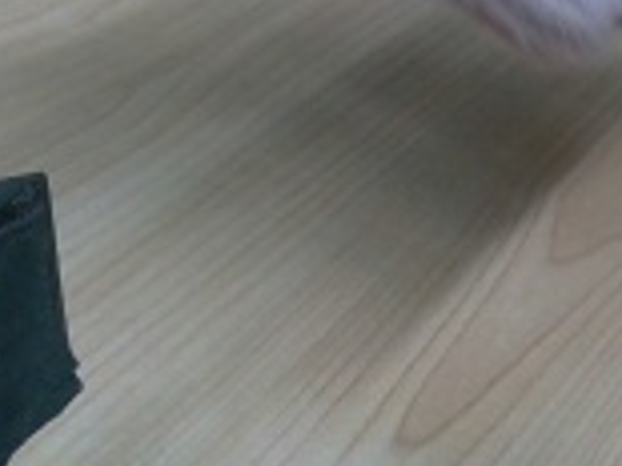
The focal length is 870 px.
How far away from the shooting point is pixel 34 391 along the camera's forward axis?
0.089 m

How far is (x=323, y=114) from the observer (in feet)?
0.791

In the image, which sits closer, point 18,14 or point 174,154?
point 174,154

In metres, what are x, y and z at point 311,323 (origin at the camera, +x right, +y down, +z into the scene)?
(0.001, 0.018, 0.182)

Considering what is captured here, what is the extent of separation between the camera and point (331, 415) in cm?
16.4

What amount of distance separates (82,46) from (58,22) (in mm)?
20

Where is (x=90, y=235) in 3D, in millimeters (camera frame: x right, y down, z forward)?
(-50, 0, 207)

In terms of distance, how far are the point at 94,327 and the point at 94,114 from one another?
0.270ft

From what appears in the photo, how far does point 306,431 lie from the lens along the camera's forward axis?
0.162 meters

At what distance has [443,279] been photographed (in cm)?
18.9

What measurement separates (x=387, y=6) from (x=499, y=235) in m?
0.120

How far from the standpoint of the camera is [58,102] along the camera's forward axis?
25.3cm

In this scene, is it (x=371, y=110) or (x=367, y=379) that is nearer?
(x=367, y=379)

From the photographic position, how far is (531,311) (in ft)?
0.590

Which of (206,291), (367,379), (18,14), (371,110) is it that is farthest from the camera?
(18,14)

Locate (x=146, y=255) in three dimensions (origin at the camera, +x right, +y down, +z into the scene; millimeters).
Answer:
(-36, 5, 201)

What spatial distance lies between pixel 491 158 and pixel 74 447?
120mm

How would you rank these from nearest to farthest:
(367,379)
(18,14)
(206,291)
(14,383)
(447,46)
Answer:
(14,383)
(367,379)
(206,291)
(447,46)
(18,14)

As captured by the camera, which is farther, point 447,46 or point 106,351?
point 447,46

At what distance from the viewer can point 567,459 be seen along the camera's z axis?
152mm

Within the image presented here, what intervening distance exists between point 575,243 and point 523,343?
0.034 m

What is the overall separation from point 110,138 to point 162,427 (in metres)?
0.098

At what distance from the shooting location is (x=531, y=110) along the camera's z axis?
0.777 ft
